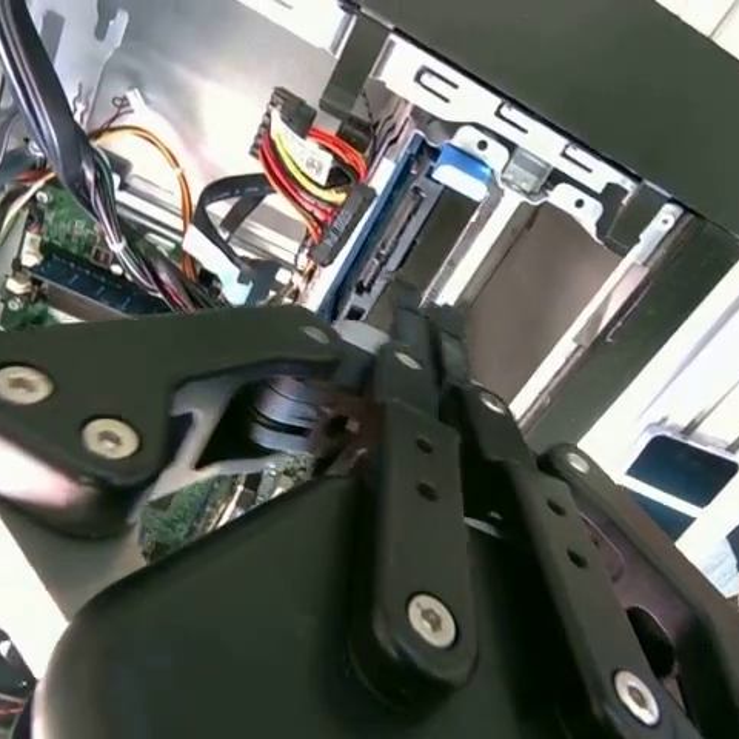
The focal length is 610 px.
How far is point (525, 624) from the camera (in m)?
0.08
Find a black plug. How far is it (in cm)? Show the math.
Position in the image: (336, 228)
Opposite edges: (317, 264), (367, 185)
Apparent size = sqrt((367 - 317)^2 + (264 - 185)^2) = 93 px
Actual size: about 2.5 cm
Distance = focal length * actual size / apparent size = 610 * 2.5 / 93 = 16.4 cm
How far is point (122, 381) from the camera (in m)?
0.08
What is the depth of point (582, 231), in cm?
26.3
